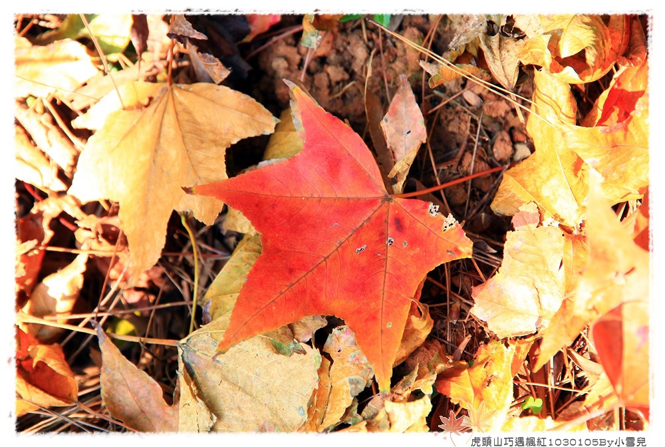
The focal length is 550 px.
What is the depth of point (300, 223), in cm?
20.8
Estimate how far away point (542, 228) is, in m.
0.210
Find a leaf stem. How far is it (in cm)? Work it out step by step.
Location: (92, 332)
Edge pixels: (16, 317), (177, 345)
Apparent size = √((177 - 16)² + (345 - 317)²) = 163 px
Real size ≈ 7.2 cm
Depth = focal length × real size / apparent size = 550 × 7.2 / 163 = 24.3 cm
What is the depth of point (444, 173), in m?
0.244
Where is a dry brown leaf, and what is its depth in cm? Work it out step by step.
Location: (165, 158)
Edge pixels: (81, 200), (239, 92)
Apparent size = √((239 - 81)² + (200 - 92)²) = 191 px
Real size ≈ 7.9 cm
Depth = focal length × real size / apparent size = 550 × 7.9 / 191 = 22.7 cm
